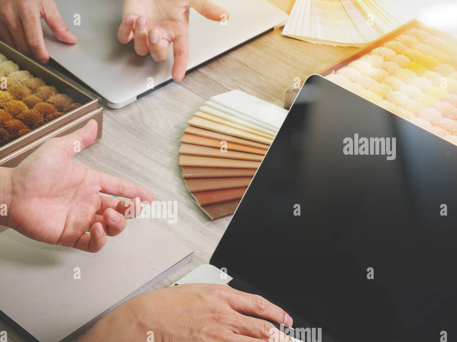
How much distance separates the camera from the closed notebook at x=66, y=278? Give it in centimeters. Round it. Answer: The closed notebook at x=66, y=278 sits about 71 cm away.
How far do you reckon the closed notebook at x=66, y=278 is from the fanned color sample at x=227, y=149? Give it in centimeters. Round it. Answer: approx 23 cm
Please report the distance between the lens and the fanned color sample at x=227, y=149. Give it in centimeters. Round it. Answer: About 83 cm from the camera.
